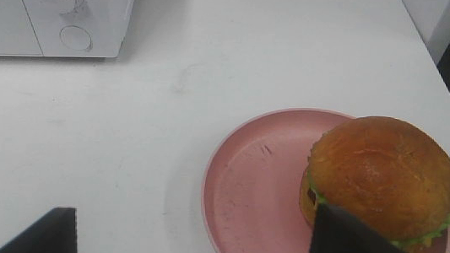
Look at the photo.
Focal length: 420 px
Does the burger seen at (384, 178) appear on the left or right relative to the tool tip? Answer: right
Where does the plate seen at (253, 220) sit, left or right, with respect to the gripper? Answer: right
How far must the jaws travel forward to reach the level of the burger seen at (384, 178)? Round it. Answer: 0.15 meters
